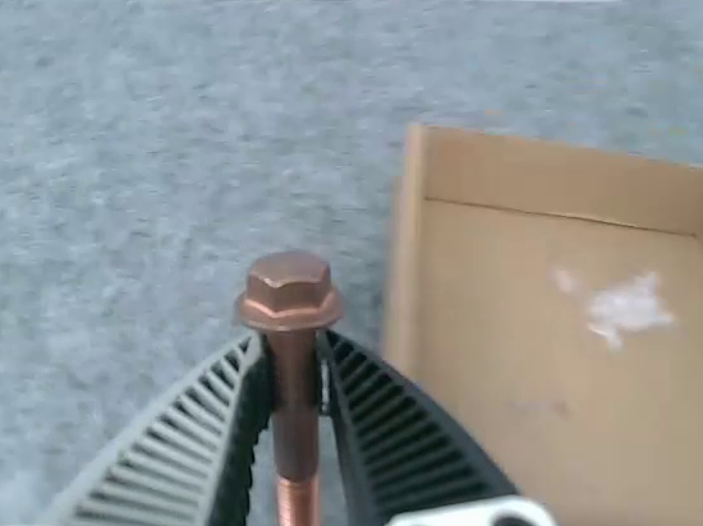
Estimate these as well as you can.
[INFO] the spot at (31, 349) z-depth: 0.20 m
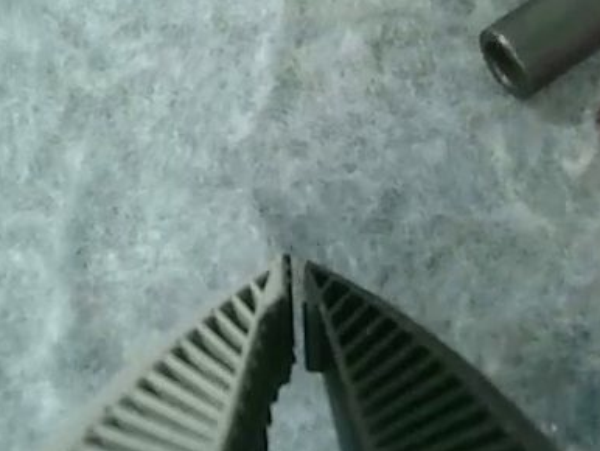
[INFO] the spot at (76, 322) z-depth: 0.16 m
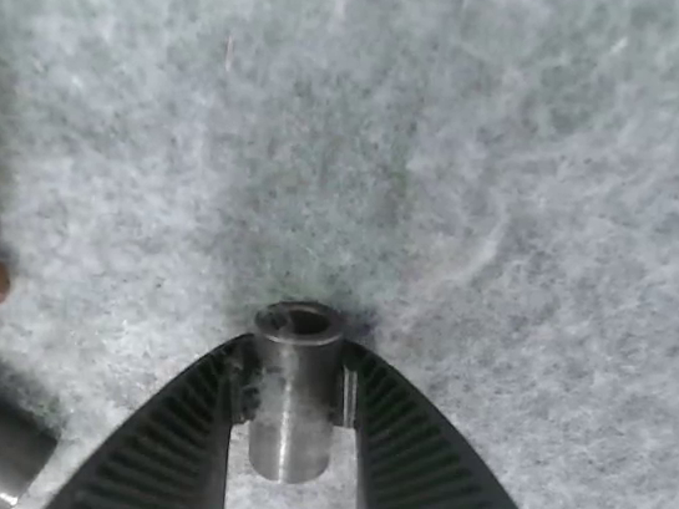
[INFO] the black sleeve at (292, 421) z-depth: 0.11 m
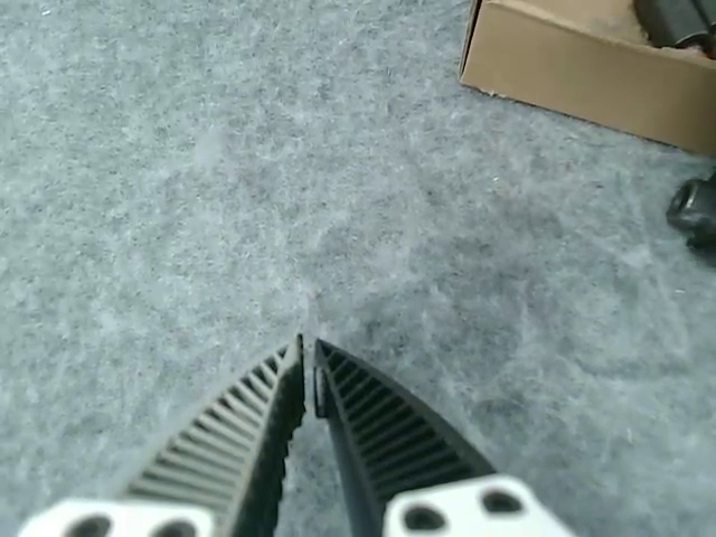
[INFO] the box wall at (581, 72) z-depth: 0.17 m
